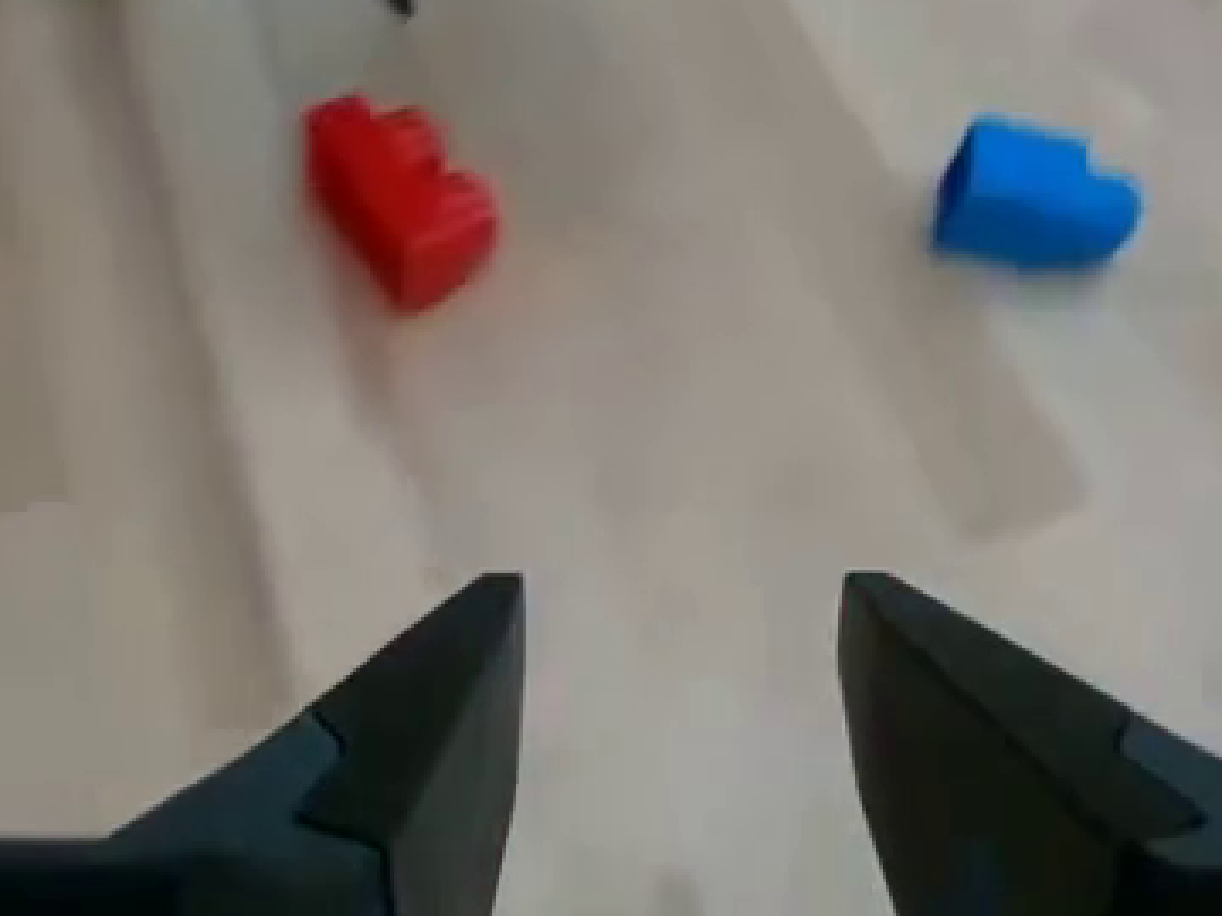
1. To move the view from the red block at <409, 208> over to the blue block at <1040, 212>, should the frame pan right or left?
Right.
2. To check whether a tray fits between them, you run a ruler from the blue block at <1040, 212> toward the red block at <409, 208>. Which way in the picture does it point, left or right?
Left.
